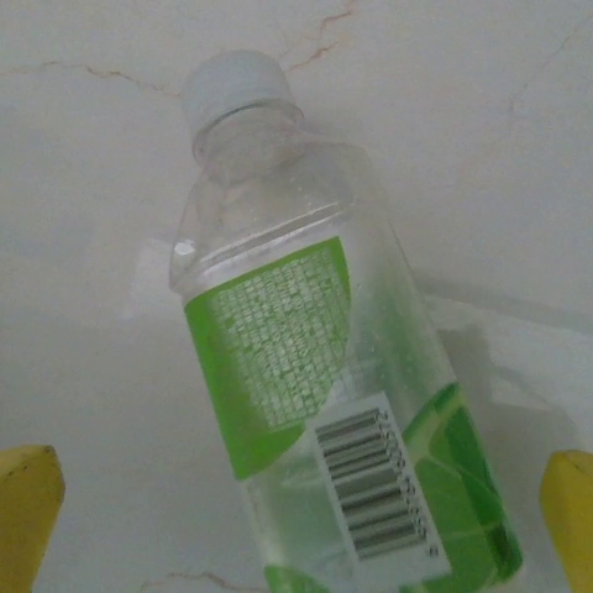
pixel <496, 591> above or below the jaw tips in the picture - below
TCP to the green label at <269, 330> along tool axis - 2 cm
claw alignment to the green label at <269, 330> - left by 1 cm, up by 2 cm
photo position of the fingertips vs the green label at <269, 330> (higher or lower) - lower
